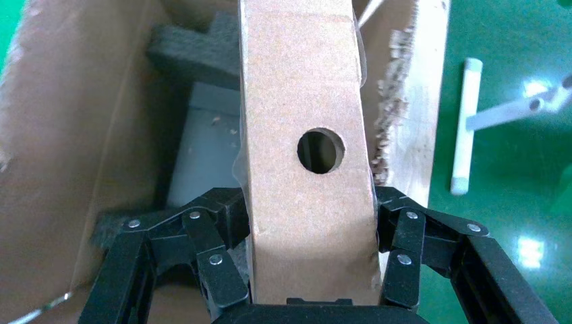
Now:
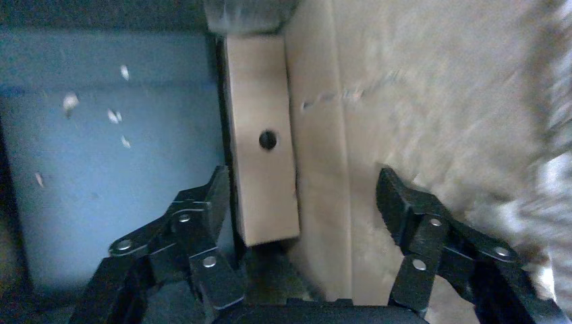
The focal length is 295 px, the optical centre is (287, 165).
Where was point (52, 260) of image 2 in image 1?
[178, 193]
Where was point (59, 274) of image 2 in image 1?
[178, 201]
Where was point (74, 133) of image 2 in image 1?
[212, 134]
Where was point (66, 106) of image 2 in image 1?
[213, 121]
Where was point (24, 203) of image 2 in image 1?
[178, 160]
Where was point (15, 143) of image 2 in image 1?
[187, 131]
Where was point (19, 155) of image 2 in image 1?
[186, 137]
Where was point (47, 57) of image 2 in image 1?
[216, 96]
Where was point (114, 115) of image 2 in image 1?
[233, 130]
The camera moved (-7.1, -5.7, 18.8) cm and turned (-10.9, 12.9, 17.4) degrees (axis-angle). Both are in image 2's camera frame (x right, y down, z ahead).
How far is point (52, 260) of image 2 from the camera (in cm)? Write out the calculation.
In image 1: (178, 193)
Lens distortion: small
Corrected for the turn = (178, 193) rotated by (10.9, -12.9, -17.4) degrees = (104, 183)
Disparity in y = 183 - 260 = -77 px
Pixels from centre = 183 - 165 = 18 px
Depth = (focal length * move down - pixels from centre * move ahead) / disparity = (295 * (-5.7) - 18 * 18.8) / (-77) = (-1681.5 - 338.4) / (-77) = -2019.9 / (-77) = 26.2 cm
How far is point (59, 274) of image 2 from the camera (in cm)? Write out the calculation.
In image 1: (178, 201)
Lens distortion: small
Corrected for the turn = (178, 201) rotated by (10.9, -12.9, -17.4) degrees = (107, 191)
Disparity in y = 191 - 274 = -83 px
Pixels from centre = 191 - 165 = 26 px
Depth = (focal length * move down - pixels from centre * move ahead) / disparity = (295 * (-5.7) - 26 * 18.8) / (-83) = (-1681.5 - 488.8) / (-83) = -2170.3 / (-83) = 26.1 cm
